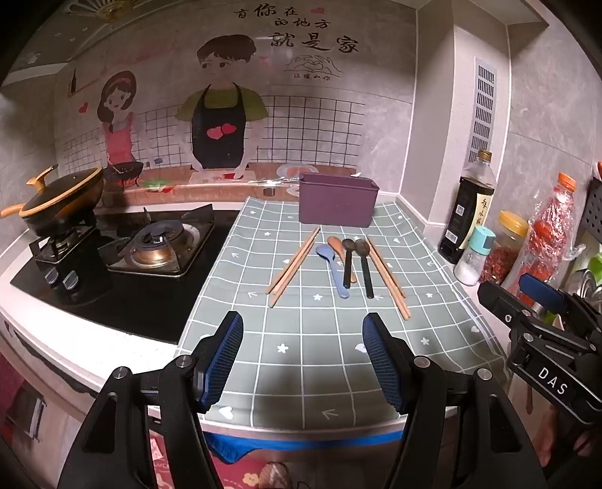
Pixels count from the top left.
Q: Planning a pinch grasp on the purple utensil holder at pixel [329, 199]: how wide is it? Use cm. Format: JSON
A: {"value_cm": 18.0}
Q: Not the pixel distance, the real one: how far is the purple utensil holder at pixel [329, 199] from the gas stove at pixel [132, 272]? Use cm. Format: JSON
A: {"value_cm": 45.3}
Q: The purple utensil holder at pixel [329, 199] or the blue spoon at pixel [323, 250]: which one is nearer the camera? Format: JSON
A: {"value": "blue spoon"}
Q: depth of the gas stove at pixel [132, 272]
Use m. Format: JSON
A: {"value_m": 0.354}
